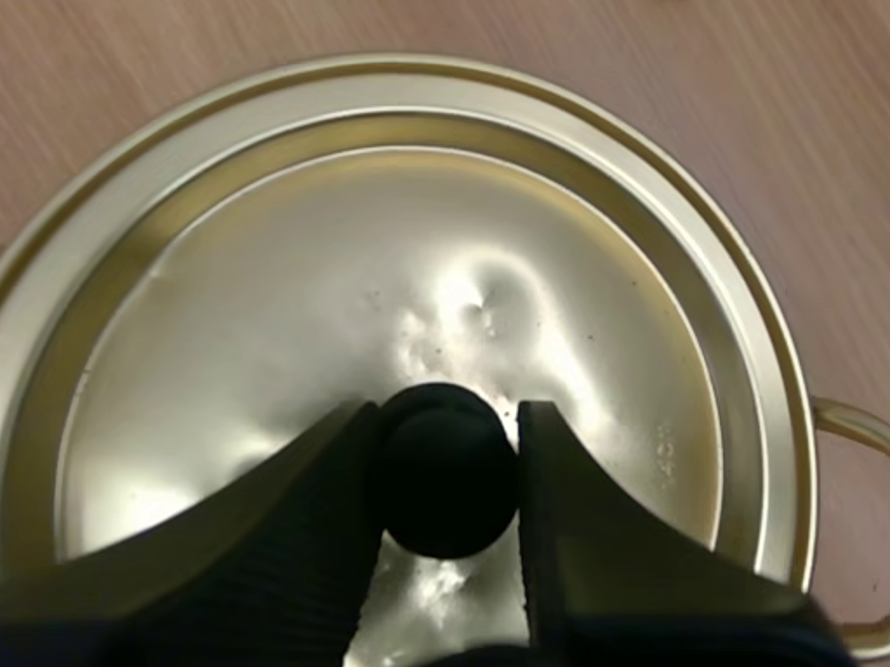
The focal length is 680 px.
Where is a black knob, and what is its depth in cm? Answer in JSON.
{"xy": [449, 464], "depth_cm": 11.6}
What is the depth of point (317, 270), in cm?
14.1
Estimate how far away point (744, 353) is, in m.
0.154
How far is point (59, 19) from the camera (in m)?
0.195
